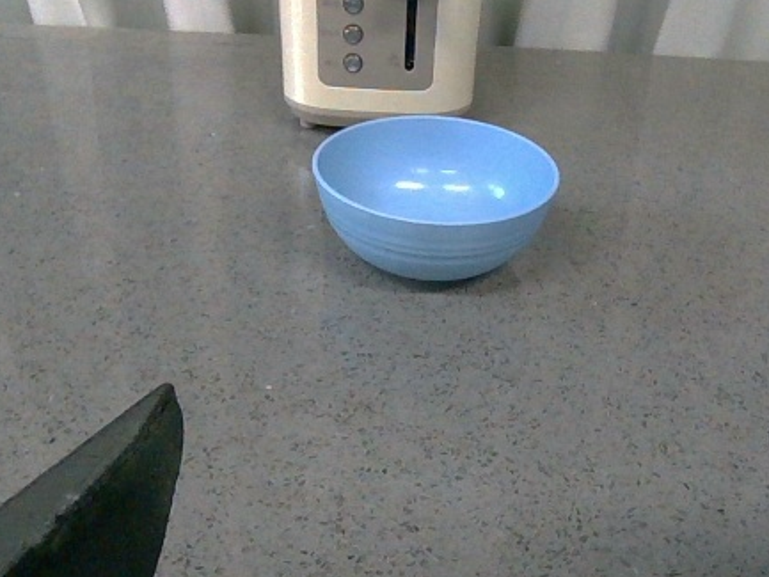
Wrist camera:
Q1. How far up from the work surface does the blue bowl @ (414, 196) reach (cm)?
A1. approx. 5.6 cm

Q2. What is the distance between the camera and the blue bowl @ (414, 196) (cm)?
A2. approx. 45.0 cm

